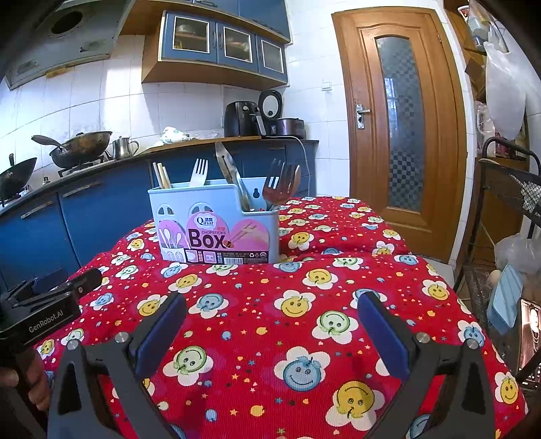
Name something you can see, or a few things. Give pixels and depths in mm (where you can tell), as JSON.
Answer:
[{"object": "metal fork", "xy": [277, 178], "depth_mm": 230}, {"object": "white plastic fork", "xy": [198, 172], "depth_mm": 299}, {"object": "black wire rack", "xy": [502, 179]}, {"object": "wooden door", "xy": [399, 124], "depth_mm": 1024}, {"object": "wooden spoon", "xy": [294, 176], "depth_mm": 227}, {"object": "red smiley-print tablecloth", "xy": [270, 320], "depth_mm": 174}]

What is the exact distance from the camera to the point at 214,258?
27.8 cm

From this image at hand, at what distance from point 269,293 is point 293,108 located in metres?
1.692

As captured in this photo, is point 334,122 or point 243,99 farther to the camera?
point 243,99

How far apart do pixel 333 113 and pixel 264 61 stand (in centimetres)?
65.8

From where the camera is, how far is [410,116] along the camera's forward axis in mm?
953

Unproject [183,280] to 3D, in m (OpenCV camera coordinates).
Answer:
(-0.111, 0.058, 0.243)

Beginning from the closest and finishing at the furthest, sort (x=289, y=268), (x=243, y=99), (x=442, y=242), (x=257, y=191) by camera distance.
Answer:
(x=289, y=268) → (x=257, y=191) → (x=442, y=242) → (x=243, y=99)

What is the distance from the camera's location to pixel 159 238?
0.281 meters

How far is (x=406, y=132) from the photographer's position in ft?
3.328

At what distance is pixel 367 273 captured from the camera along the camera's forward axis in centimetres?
22.2

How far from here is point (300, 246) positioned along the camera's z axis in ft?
1.053

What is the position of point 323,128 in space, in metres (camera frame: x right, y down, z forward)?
(0.400, -0.813, 1.407)

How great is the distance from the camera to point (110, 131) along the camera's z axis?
2.038ft

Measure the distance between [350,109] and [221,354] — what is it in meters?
1.549

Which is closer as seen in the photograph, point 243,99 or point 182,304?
point 182,304

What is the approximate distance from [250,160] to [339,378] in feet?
3.479

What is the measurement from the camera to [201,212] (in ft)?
0.835
